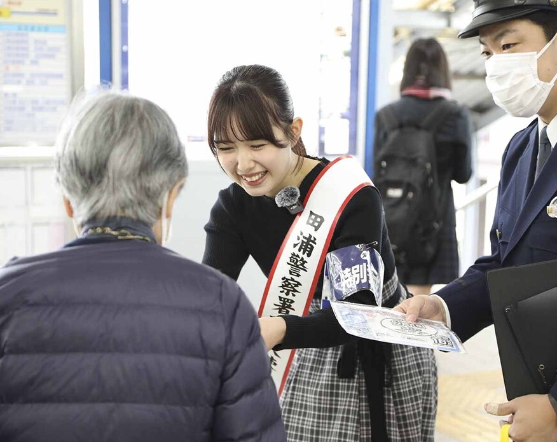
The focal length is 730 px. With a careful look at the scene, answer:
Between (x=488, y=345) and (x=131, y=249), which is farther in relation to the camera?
(x=488, y=345)

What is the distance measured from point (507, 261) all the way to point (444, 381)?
289cm

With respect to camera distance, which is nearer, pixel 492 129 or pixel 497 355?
pixel 497 355

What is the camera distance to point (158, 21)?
11.4ft

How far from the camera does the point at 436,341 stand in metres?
1.52

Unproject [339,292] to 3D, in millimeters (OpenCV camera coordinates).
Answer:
(149, 174, 1781)

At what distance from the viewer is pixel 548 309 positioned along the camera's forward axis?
154cm

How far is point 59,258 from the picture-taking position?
1181 millimetres

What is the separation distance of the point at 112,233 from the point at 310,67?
2758 millimetres

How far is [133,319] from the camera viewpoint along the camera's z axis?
45.4 inches

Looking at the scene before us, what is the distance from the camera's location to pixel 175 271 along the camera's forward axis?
1.18 meters

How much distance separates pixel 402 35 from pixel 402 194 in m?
9.07

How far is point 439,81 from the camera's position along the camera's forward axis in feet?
13.1

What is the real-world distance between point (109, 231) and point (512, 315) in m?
0.87

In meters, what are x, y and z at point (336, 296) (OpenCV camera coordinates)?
(0.14, 0.18, 1.79)

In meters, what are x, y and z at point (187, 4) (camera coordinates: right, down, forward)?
(-0.43, -1.04, 3.52)

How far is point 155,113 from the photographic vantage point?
1.26 meters

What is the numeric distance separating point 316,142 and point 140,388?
9.43 feet

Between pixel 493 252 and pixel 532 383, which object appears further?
pixel 493 252

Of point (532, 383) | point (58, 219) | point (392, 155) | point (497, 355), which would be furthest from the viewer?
point (497, 355)

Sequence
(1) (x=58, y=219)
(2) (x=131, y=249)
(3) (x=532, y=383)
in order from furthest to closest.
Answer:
(1) (x=58, y=219) > (3) (x=532, y=383) > (2) (x=131, y=249)

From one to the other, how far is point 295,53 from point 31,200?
1.51 meters

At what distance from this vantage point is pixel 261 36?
3688 millimetres
